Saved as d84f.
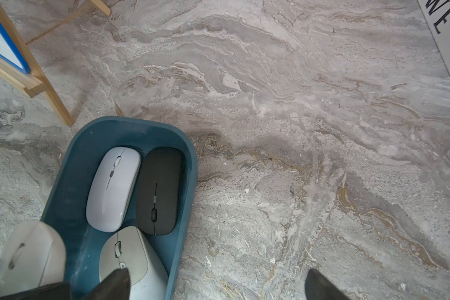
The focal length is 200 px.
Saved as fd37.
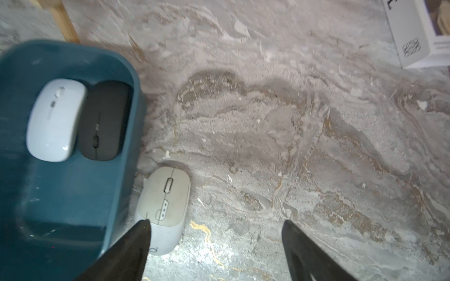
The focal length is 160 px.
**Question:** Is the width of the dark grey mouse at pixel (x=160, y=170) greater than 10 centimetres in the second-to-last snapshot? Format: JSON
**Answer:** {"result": false}

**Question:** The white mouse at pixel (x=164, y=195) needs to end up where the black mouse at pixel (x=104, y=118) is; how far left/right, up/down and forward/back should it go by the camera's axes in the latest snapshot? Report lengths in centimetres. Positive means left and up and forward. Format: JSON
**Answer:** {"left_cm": 9.1, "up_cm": 9.3, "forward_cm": 1.9}

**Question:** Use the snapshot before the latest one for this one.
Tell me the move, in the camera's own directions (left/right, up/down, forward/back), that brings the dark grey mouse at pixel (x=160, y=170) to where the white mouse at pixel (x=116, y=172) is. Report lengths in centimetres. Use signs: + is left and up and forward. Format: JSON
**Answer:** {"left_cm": 6.1, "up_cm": -0.2, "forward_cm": 0.8}

